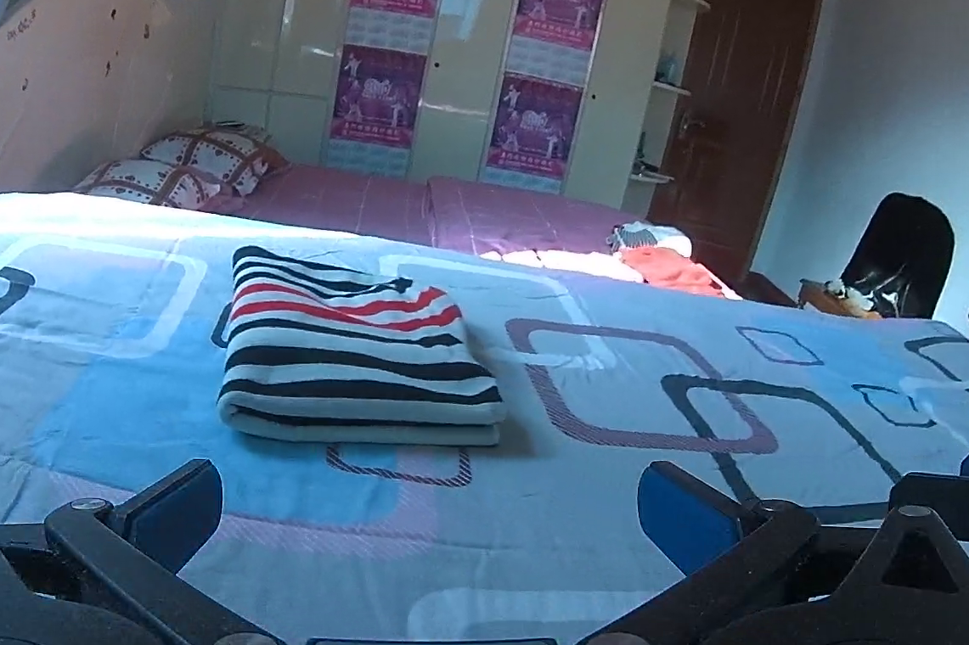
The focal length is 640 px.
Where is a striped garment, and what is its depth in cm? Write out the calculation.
Location: (335, 353)
Opposite edges: (228, 338), (483, 367)
Apparent size = √((483 - 228)² + (367 - 338)²) = 257 px
Actual size ≈ 21.0 cm
Distance from the camera = focal length · actual size / apparent size = 640 · 21.0 / 257 = 52.3 cm
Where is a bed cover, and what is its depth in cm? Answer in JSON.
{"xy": [19, 356], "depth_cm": 47.3}
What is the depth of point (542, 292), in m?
0.840
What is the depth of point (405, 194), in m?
2.315
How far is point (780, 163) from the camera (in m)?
3.599
